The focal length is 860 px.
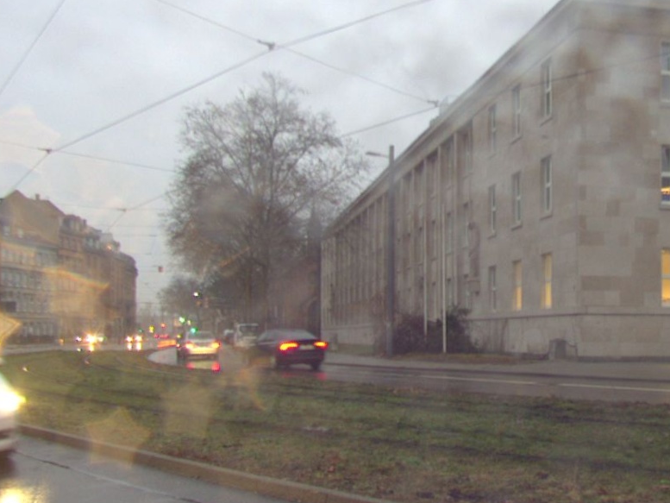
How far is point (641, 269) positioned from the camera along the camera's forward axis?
93.9 feet

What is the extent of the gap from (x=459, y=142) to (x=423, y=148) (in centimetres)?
644

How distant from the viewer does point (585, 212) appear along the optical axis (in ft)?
93.6

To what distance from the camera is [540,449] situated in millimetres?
9611

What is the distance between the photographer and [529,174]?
33.4 meters

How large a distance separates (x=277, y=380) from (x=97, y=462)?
14.8 meters

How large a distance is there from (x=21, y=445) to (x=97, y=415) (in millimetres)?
3752

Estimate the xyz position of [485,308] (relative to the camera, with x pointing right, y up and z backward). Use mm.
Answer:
(6886, -2500, -38670)

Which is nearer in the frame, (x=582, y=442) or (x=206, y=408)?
(x=582, y=442)

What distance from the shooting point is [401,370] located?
29.4 meters

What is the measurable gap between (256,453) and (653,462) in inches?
165

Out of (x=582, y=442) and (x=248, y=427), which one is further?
(x=248, y=427)

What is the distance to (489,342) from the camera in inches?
1475

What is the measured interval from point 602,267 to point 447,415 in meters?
16.5

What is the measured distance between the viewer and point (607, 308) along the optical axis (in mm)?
28332

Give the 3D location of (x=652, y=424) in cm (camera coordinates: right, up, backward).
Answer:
(468, -246, -1213)

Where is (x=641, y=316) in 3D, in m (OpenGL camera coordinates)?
(10.52, -2.14, -28.44)

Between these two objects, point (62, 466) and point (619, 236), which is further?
point (619, 236)

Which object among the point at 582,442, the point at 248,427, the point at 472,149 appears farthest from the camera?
the point at 472,149

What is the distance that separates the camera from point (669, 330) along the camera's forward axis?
28559 mm

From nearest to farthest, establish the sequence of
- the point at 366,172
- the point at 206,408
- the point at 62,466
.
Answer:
the point at 62,466
the point at 206,408
the point at 366,172

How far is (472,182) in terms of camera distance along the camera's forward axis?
1608 inches

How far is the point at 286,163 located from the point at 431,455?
44847 millimetres
